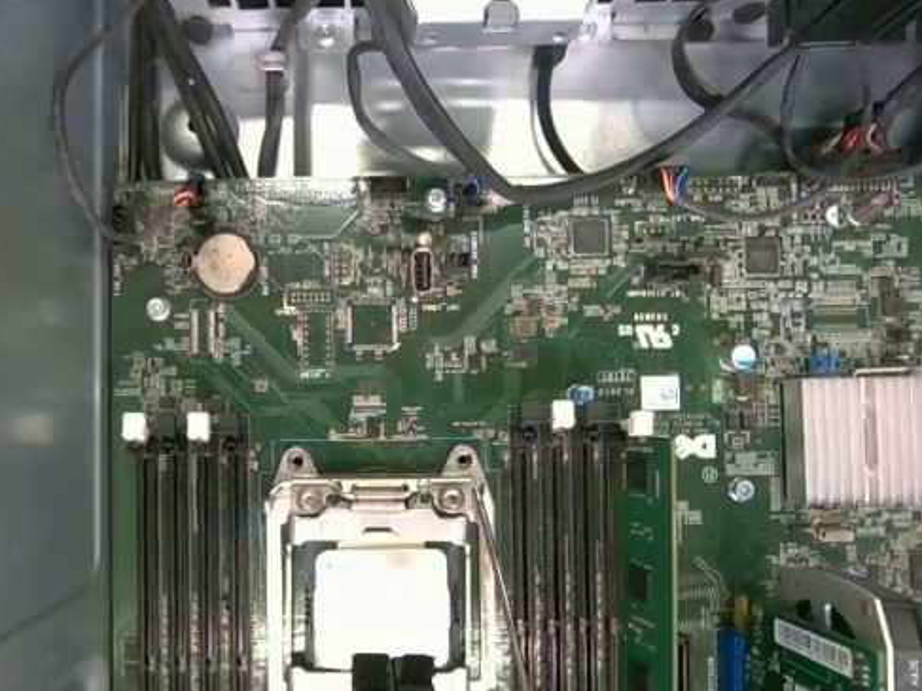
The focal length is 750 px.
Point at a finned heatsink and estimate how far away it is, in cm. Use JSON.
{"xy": [862, 434], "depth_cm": 23.9}
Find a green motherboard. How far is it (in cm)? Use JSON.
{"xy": [610, 345], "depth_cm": 25.1}
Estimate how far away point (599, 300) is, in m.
0.252
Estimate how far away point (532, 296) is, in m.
0.252
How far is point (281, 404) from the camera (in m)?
0.252
